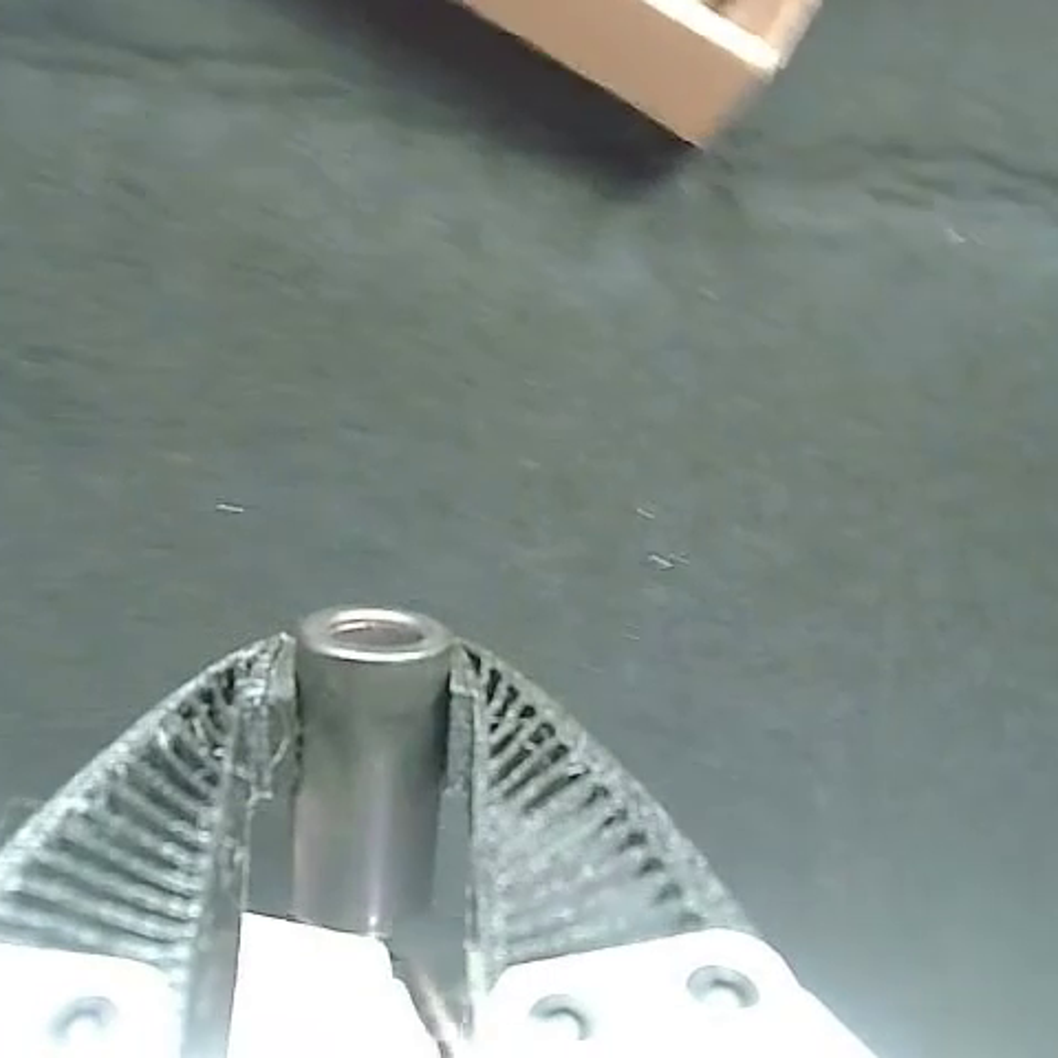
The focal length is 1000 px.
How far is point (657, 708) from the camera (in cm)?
26.1
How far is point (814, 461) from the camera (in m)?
0.270
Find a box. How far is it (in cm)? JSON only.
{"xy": [635, 47], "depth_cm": 24.5}
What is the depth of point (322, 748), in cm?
12.4
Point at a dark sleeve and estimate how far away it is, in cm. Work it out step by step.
Position in the image: (369, 763)
Edge pixels: (353, 930), (379, 610)
Size in pixels = √((379 − 353)² + (930 − 610)²) = 321 px
Actual size ≈ 4.1 cm
Distance = focal length × actual size ÷ size in pixels = 1000 × 4.1 ÷ 321 = 12.8 cm
